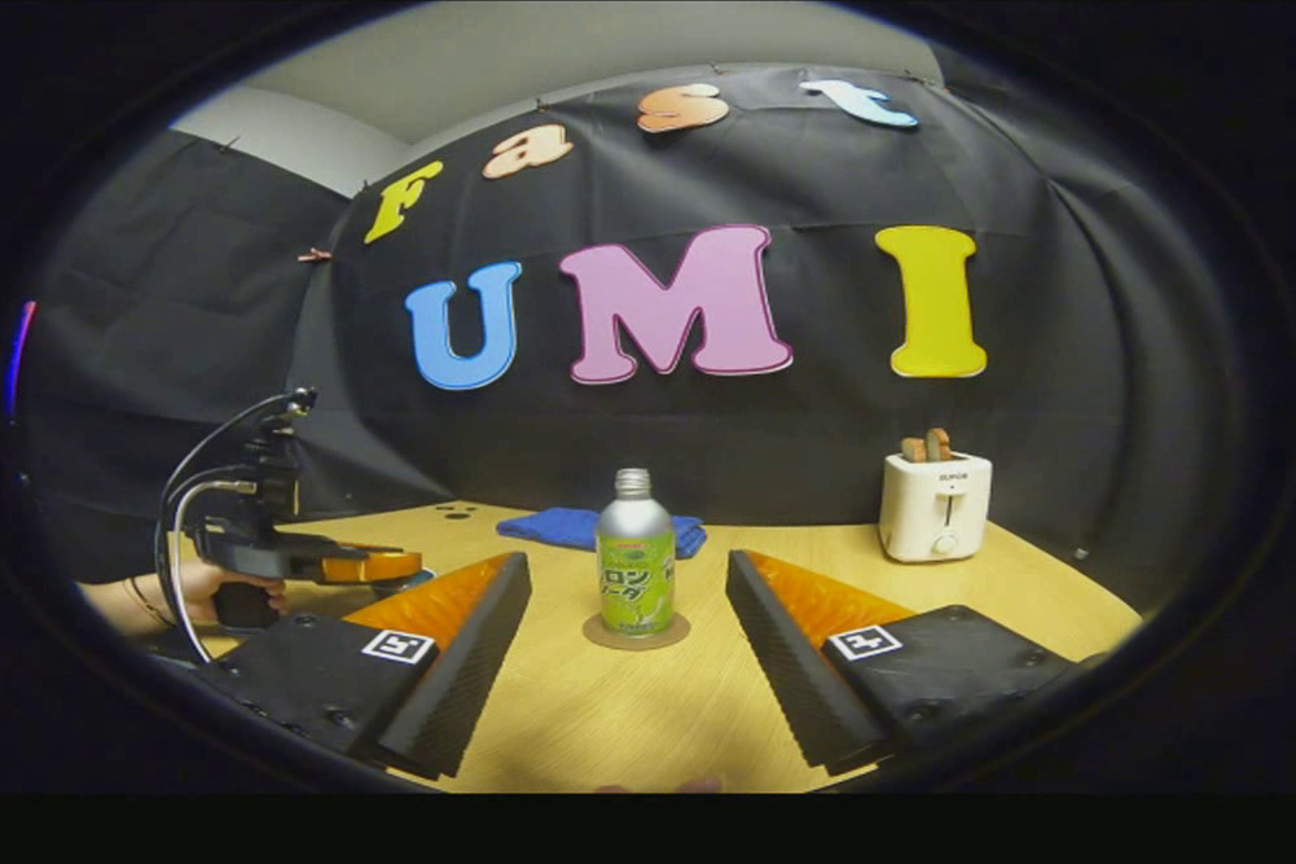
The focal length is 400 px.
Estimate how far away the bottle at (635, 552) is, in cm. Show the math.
True size ≈ 6.3 cm
Edge pixels: (597, 552), (675, 552)
Size in the image = 675 - 597 = 78 px
Distance from the camera = focal length × true size / size in the image = 400 × 6.3 / 78 = 32.3 cm
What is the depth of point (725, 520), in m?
0.632
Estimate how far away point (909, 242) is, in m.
0.422
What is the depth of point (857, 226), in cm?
45.5
